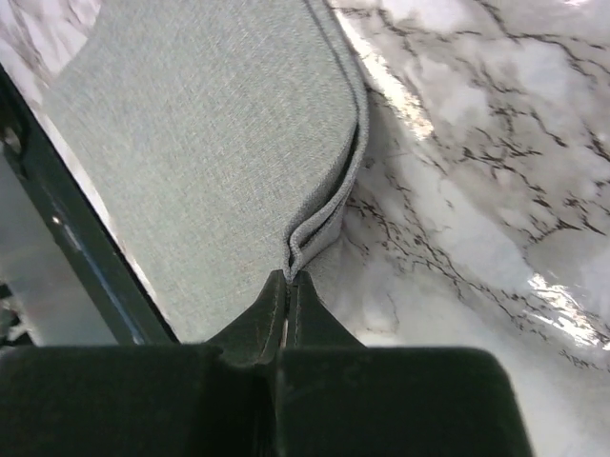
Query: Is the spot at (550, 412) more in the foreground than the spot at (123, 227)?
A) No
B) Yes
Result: B) Yes
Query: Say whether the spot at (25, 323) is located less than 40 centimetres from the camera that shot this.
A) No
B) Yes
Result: A) No
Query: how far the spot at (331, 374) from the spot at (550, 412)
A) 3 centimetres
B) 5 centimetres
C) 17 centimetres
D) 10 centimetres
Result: C) 17 centimetres
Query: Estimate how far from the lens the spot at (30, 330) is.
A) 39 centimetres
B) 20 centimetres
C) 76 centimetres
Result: C) 76 centimetres
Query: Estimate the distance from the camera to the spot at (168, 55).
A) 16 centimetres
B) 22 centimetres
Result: B) 22 centimetres
